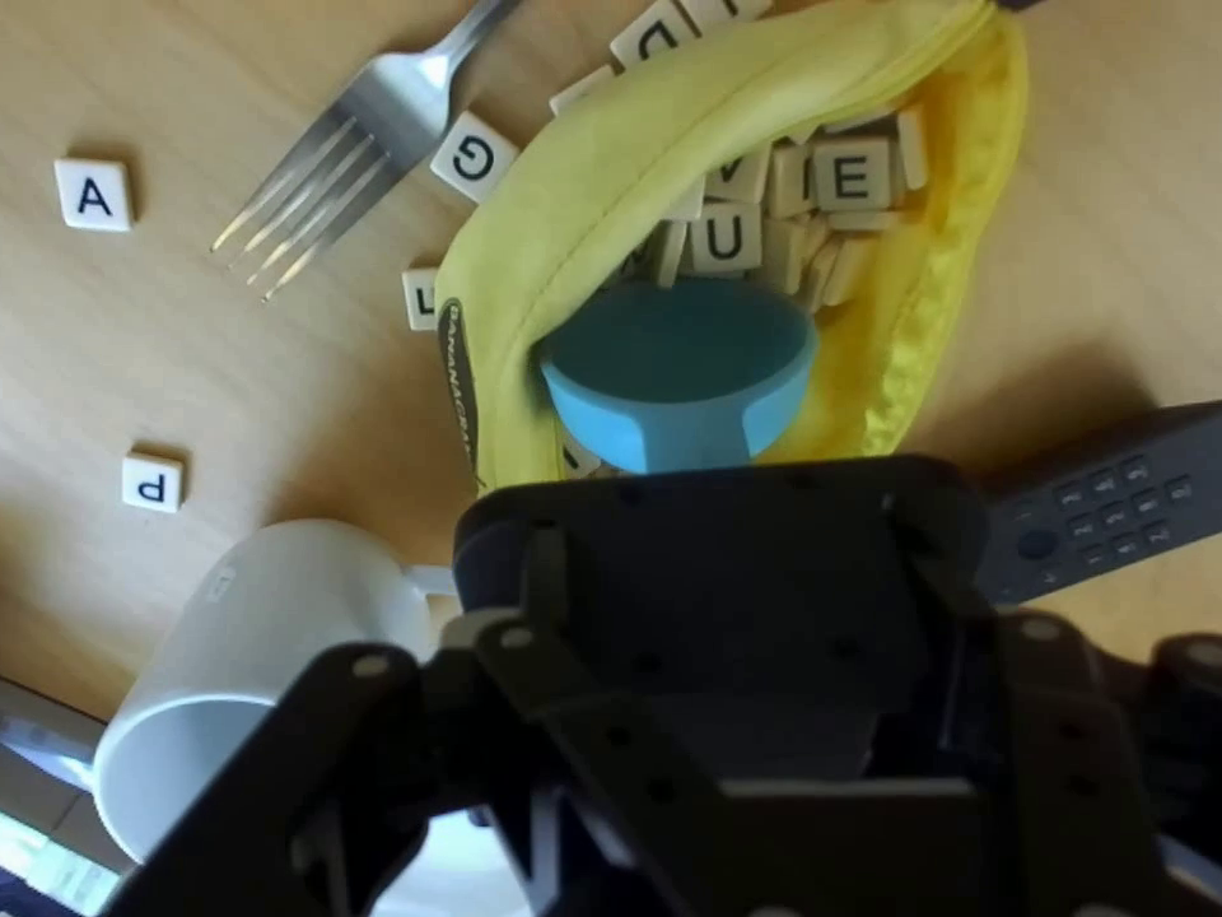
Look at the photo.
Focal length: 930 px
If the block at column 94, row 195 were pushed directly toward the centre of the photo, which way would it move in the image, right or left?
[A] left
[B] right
[B]
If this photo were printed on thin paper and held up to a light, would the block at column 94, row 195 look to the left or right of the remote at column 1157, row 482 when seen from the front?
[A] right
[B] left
[B]
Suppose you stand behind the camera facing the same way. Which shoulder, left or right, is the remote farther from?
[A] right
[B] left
[B]
